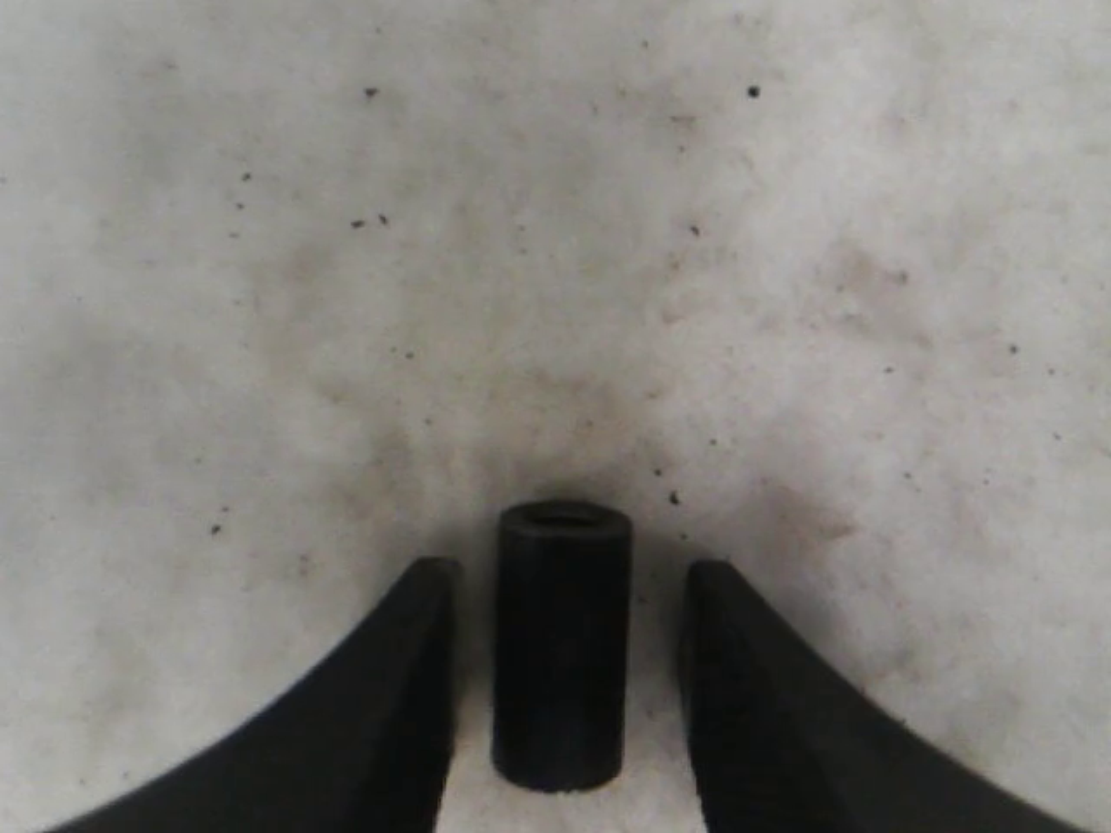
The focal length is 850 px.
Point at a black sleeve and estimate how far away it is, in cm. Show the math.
Location: (563, 667)
Endpoints: (555, 792), (567, 501)
Span in pixels = sqrt((567 - 555)**2 + (792 - 501)**2) = 291 px
Actual span ~ 3.7 cm
Depth = focal length * actual span / span in pixels = 850 * 3.7 / 291 = 10.8 cm
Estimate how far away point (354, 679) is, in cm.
8.3
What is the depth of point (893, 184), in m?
0.120
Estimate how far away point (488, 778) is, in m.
0.129
